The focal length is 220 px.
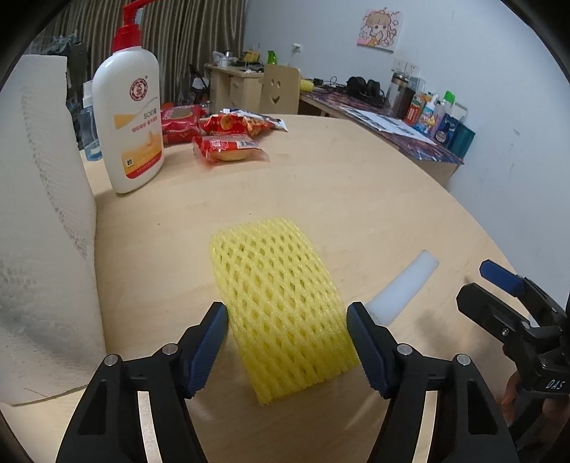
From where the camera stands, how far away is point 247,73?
1089 mm

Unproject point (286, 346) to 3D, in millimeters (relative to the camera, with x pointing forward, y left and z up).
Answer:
(104, 0, -50)

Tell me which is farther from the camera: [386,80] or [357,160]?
[386,80]

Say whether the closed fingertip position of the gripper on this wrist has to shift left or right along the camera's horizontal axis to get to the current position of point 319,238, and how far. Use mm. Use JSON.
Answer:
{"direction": "right", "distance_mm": 28}

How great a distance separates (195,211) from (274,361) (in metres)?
0.140

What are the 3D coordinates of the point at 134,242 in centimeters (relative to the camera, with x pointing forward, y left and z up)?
(14.6, 12.3, 0.4)

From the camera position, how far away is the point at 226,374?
103 millimetres

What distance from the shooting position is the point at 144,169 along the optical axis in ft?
0.574

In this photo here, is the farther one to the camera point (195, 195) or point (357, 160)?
point (357, 160)

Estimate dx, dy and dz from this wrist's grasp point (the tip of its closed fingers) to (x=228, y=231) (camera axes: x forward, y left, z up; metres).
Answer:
(0.016, 0.039, 0.046)

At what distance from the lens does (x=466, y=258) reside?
21.1 cm

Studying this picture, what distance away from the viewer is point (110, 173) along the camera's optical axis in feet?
0.493

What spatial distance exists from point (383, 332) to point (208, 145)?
22.9 cm

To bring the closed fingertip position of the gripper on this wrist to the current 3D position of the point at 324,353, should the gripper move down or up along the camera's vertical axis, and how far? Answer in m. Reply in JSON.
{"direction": "down", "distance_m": 0.022}

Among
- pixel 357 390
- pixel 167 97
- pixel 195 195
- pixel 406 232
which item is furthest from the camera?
pixel 167 97

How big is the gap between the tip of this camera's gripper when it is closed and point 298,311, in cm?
1.6

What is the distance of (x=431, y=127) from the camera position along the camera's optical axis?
669mm

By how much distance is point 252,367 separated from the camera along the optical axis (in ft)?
0.314

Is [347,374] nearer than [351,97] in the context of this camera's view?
Yes

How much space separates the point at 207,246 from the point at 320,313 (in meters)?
0.095

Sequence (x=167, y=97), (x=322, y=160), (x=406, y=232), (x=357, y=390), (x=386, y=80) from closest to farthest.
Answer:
(x=357, y=390)
(x=406, y=232)
(x=322, y=160)
(x=386, y=80)
(x=167, y=97)

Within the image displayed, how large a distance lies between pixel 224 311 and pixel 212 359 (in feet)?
0.099

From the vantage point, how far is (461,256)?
0.211m

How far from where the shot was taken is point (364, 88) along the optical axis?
82.1cm

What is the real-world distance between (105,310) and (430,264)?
28.1 centimetres

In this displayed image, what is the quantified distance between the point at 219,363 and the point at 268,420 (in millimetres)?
42

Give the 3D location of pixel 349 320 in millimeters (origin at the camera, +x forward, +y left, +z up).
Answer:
(108, -33, -38)
